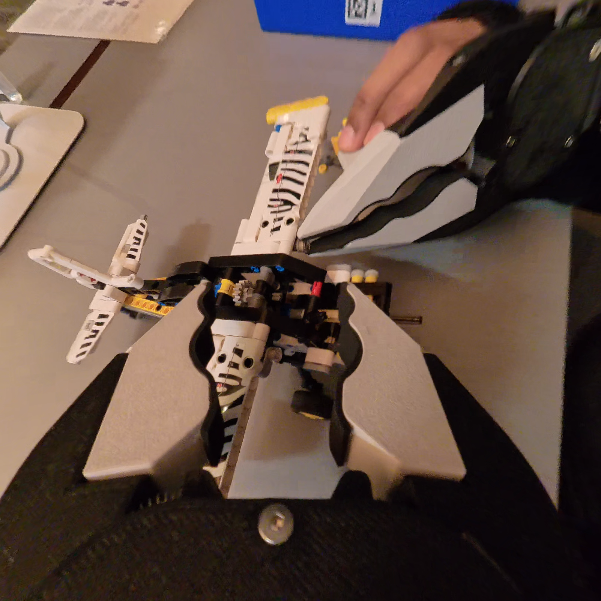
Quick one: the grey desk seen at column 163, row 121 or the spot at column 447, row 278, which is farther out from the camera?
The grey desk seen at column 163, row 121
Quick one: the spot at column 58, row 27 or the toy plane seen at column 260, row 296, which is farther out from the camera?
The spot at column 58, row 27
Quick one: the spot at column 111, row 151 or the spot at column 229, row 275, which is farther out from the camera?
The spot at column 111, row 151
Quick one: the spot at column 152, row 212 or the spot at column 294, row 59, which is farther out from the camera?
The spot at column 294, row 59
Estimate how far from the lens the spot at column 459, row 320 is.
243 mm
